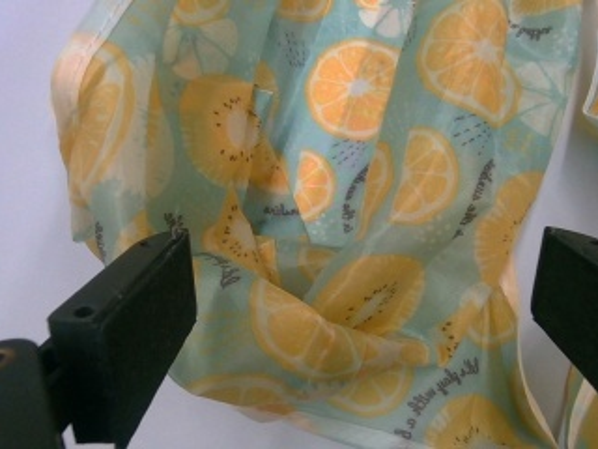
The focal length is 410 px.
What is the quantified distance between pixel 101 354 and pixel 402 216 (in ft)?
0.30

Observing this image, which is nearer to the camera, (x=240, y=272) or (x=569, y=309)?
(x=569, y=309)

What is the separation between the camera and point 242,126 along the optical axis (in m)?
0.16

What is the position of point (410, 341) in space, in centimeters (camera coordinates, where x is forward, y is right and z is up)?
(12.8, 3.6, -3.7)

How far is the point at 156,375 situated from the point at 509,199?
11.8 centimetres

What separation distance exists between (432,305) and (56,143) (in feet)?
0.66

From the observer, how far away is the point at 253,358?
11.0 centimetres

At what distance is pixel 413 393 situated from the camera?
0.451 ft

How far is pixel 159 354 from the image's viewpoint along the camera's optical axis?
0.08 metres

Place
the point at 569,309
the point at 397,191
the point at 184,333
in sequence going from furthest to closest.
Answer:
1. the point at 397,191
2. the point at 184,333
3. the point at 569,309

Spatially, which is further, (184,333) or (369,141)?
(369,141)

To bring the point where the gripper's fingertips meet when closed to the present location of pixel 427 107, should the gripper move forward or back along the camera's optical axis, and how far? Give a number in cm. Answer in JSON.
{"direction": "forward", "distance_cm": 2.3}

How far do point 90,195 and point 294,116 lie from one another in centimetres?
10.9

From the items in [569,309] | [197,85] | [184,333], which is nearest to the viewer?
[569,309]

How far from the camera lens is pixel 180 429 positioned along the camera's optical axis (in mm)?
178

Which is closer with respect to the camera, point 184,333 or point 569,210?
point 184,333

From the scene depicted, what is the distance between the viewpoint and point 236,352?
0.11m

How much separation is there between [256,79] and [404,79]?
2.66 inches

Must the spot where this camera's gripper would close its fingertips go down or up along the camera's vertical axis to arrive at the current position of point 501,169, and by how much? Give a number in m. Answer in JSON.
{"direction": "up", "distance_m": 0.026}

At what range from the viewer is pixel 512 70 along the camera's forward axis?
6.13 inches

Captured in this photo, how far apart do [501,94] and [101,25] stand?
13.4 cm

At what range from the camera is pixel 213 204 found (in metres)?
0.15

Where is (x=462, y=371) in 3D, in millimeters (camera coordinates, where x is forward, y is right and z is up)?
(145, 60, -54)

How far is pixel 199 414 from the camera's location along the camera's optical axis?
0.584 ft

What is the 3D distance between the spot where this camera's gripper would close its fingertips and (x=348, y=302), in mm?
24

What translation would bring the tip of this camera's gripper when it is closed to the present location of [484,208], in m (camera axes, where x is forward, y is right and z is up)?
(0.017, 0.046, 0.013)

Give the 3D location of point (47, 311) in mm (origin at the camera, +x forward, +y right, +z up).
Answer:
(200, -120, -42)
